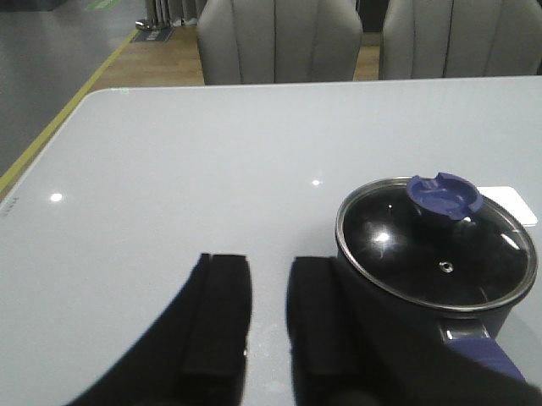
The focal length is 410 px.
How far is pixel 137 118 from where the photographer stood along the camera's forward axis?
75.6 cm

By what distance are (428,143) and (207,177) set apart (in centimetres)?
35.8

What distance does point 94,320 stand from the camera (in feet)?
1.372

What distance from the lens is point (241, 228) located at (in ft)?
1.708

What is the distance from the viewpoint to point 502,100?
0.796m

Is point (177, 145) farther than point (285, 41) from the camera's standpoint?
No

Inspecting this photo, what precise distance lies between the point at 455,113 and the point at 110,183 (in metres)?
0.598

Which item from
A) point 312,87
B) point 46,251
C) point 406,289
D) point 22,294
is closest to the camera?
point 406,289

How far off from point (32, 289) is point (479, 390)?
487mm

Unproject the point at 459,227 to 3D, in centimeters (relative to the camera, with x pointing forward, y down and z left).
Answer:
(37.1, 3.9, -16.7)

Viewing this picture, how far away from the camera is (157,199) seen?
572 millimetres

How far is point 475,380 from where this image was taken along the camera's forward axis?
2.73 inches

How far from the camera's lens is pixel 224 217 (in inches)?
21.16

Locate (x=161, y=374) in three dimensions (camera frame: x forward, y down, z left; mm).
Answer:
(70, 32, 18)

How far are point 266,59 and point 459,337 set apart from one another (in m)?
1.095

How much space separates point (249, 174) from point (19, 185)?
330 millimetres

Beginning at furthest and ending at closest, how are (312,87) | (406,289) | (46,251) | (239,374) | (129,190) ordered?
1. (312,87)
2. (129,190)
3. (46,251)
4. (406,289)
5. (239,374)

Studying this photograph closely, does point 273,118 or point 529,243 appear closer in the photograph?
point 529,243

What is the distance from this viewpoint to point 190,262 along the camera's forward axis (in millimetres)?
478

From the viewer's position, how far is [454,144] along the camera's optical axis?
0.672 metres

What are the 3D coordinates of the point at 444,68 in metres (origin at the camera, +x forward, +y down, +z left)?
(1.283, -0.357, -0.529)

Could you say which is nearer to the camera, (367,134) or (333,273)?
(333,273)

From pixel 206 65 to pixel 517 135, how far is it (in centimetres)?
80.7
